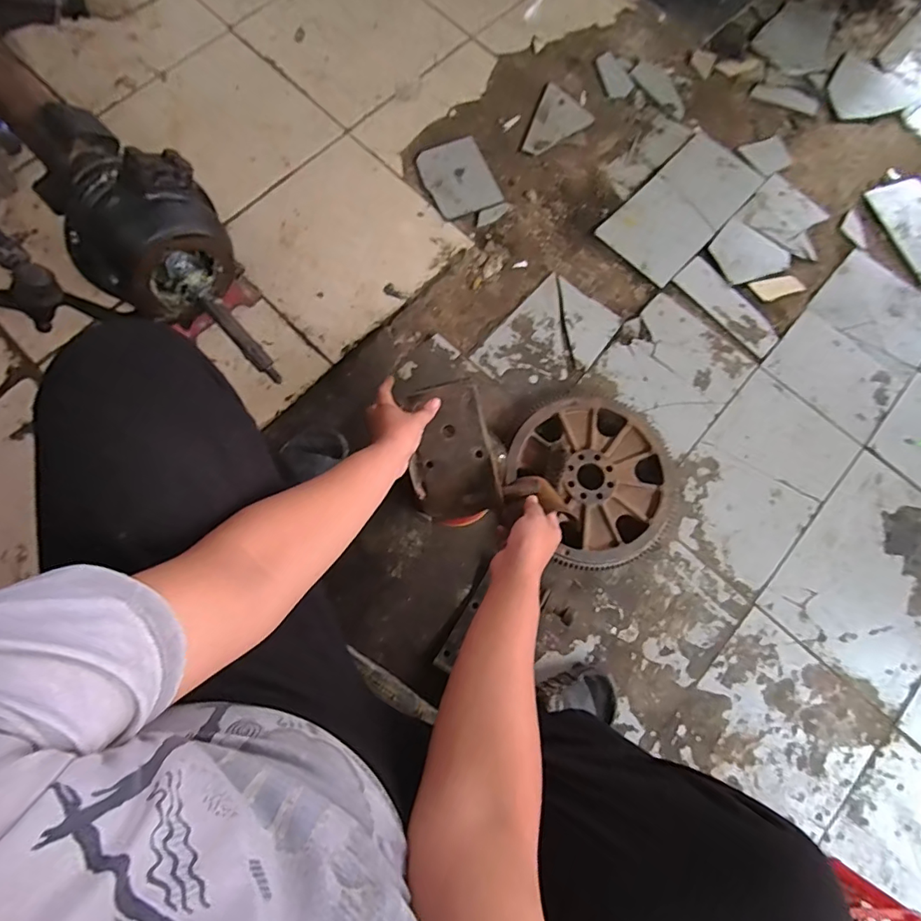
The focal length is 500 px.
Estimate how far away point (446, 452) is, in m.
0.718
